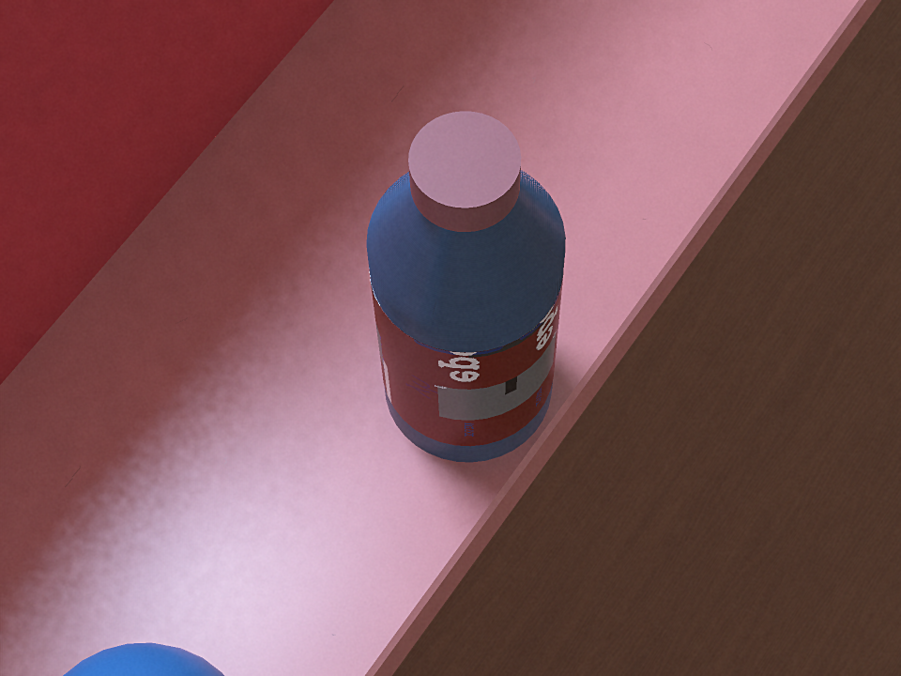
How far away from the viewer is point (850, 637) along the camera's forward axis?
1357mm

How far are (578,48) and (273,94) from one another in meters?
0.117

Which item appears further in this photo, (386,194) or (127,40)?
(127,40)

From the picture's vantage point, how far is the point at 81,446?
0.570 meters

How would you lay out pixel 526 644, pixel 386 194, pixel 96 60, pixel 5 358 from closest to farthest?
pixel 386 194 < pixel 96 60 < pixel 5 358 < pixel 526 644

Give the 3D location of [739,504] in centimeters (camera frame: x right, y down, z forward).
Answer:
(24.3, 14.0, 140.7)

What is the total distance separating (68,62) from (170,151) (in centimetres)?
9.1

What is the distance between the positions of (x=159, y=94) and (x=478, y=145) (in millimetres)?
166

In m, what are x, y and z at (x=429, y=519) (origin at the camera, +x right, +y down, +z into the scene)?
(-0.007, 0.060, 0.557)

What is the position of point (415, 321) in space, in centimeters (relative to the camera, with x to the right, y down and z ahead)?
(-1.0, -0.5, 47.6)

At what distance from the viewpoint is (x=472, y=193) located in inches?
17.30

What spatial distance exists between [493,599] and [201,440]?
0.833 metres

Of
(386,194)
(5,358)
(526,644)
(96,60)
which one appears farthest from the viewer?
(526,644)

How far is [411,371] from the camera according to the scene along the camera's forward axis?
0.511 metres

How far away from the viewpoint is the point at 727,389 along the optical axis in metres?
1.452

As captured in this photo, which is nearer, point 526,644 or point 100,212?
point 100,212

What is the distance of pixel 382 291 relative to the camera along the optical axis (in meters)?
0.479

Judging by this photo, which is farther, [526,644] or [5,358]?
[526,644]

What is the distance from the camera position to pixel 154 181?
59.9 centimetres

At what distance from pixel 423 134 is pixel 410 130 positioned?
0.579ft

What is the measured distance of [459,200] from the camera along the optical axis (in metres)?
0.439

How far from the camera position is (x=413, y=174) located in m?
0.442

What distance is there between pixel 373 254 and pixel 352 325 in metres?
0.110
